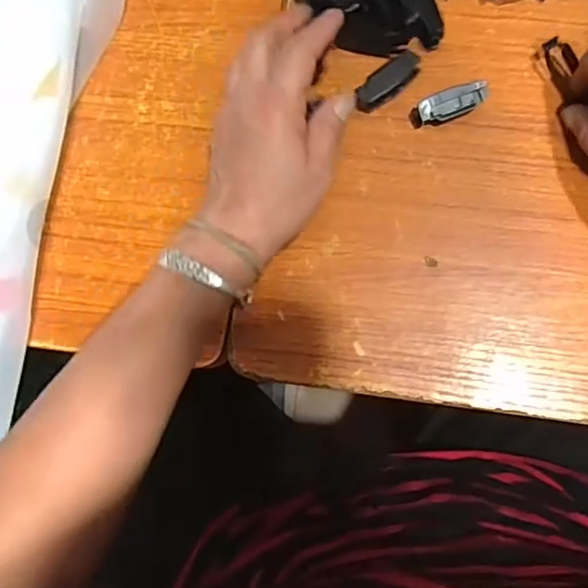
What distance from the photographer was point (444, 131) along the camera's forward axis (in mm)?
364

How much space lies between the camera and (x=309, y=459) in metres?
0.892

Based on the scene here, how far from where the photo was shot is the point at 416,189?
362mm

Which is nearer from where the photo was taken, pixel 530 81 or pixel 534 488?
pixel 530 81

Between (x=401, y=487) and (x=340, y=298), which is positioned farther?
(x=401, y=487)

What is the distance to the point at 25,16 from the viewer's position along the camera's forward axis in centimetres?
41.6

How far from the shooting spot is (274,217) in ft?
1.045

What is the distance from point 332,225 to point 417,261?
0.196ft

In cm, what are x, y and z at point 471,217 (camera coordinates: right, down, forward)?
(11.5, -4.9, 35.4)

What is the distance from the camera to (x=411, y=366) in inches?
13.72

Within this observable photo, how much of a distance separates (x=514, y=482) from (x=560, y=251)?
174 mm

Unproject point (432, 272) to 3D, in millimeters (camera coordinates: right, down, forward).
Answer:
(89, -14, 354)

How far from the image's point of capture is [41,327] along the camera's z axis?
38.7cm

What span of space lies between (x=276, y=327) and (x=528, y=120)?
8.46 inches

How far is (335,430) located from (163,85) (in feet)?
2.103

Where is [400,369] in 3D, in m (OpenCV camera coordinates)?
(0.067, 0.045, 0.349)

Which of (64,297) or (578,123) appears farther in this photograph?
(64,297)

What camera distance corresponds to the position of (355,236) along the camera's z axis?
0.365m

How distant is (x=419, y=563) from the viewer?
315 mm

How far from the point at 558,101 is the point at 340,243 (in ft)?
0.572

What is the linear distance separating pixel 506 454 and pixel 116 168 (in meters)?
0.353
